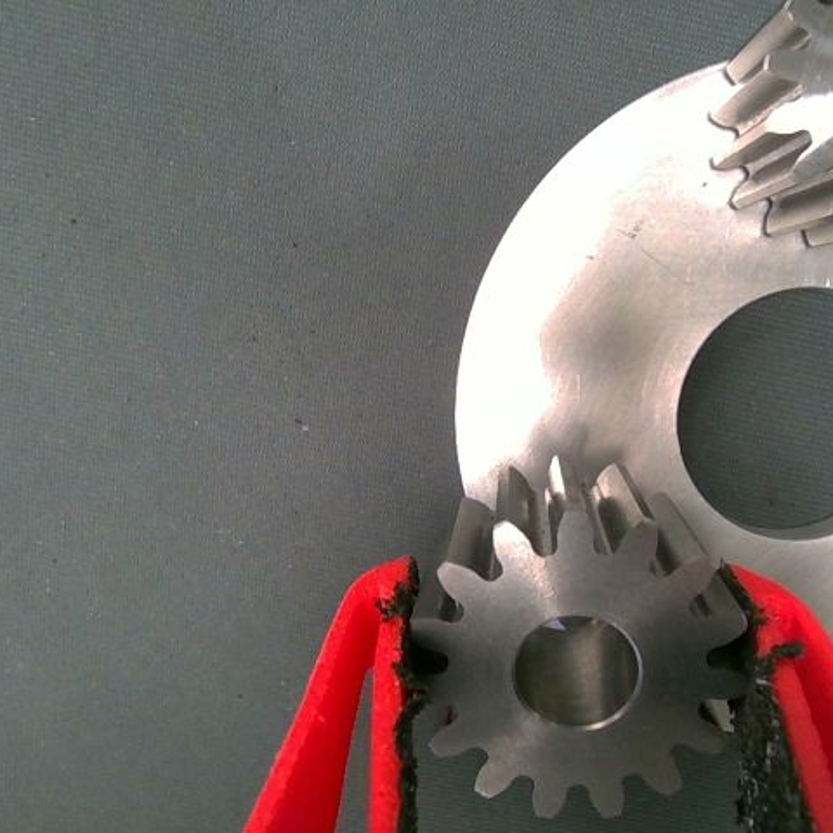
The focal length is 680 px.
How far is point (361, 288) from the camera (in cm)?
13.3
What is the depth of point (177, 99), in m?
0.127
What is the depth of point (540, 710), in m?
0.083
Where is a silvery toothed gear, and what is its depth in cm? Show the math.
Location: (561, 686)
Edge pixels: (415, 639), (734, 639)
Span in pixels = 734 − 415 = 319 px
Real span ≈ 3.9 cm
Depth = focal length × real span ÷ span in pixels = 680 × 3.9 ÷ 319 = 8.3 cm
